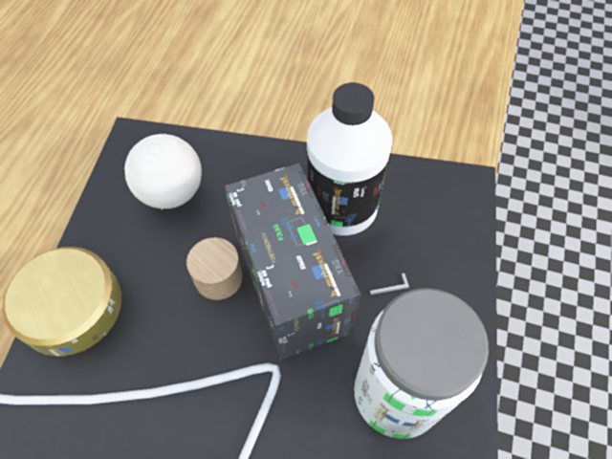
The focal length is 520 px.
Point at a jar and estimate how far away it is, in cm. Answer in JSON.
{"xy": [419, 361], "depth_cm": 28.5}
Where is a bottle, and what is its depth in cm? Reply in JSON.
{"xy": [348, 159], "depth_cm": 39.0}
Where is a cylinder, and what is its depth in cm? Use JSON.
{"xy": [215, 268], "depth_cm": 42.6}
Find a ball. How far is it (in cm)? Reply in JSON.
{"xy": [163, 171], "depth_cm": 44.3}
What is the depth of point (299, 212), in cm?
39.5
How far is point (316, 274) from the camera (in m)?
0.370
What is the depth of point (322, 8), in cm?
64.2
